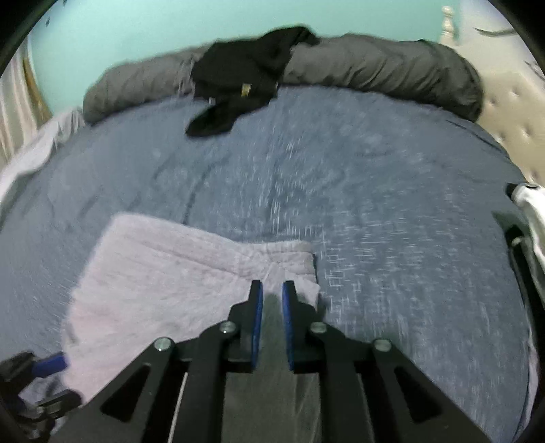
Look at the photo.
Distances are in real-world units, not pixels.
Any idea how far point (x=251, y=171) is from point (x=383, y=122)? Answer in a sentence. As the crow flies, point (x=251, y=171) to point (x=383, y=122) is 359 mm.
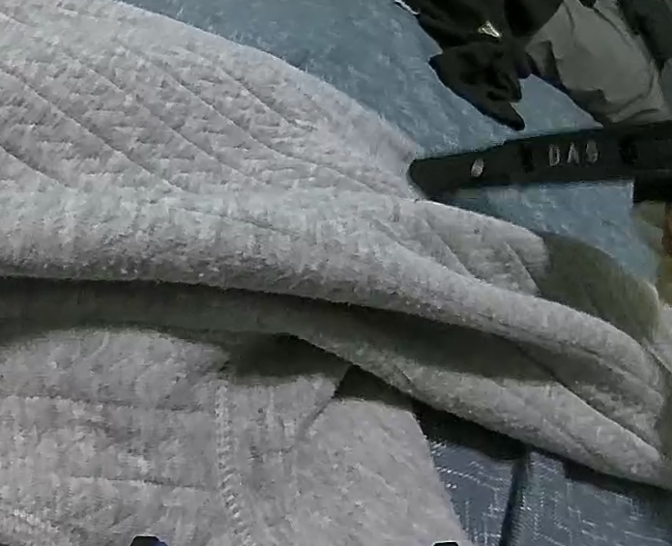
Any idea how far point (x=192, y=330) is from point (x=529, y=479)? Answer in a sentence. As the crow flies, point (x=192, y=330) to point (x=529, y=479) is 132 mm.
